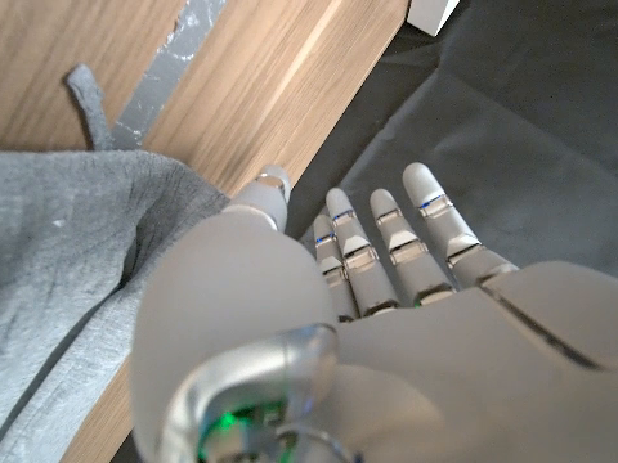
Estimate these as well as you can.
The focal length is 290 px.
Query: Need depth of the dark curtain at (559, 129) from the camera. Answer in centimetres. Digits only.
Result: 34.0
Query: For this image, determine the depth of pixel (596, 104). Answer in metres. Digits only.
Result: 0.336
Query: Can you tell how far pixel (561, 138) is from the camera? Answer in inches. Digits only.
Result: 13.3
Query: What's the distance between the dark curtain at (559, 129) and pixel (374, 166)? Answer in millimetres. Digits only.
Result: 209
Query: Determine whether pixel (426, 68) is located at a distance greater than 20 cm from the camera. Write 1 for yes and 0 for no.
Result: 1
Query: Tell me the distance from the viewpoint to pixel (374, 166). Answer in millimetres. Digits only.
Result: 378
